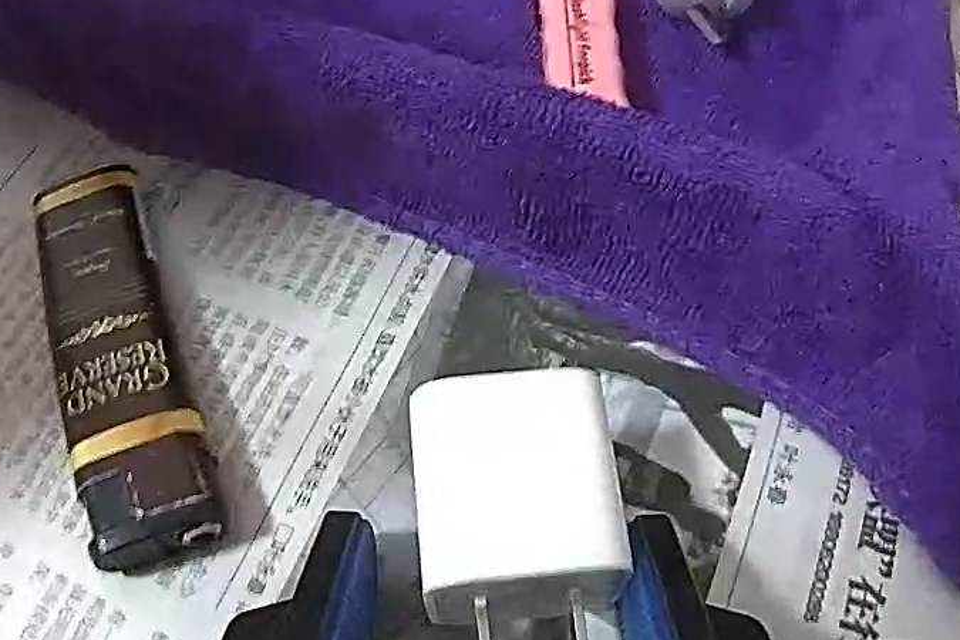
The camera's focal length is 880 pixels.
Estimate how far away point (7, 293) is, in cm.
15.1
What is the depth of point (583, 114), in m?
0.12
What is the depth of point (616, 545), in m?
0.10
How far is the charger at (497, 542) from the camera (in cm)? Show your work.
True span ≈ 2.6 cm
Opposite edges: (419, 548), (626, 533)
Apparent span = √((626 − 419)² + (548 − 533)²) = 208 px
Depth = focal length × true span / apparent span = 880 × 2.6 / 208 = 11.0 cm
